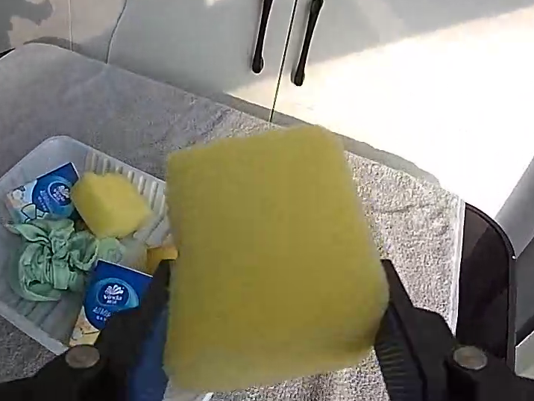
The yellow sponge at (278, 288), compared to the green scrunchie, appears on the right side in the image.
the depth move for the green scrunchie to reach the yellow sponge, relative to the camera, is closer
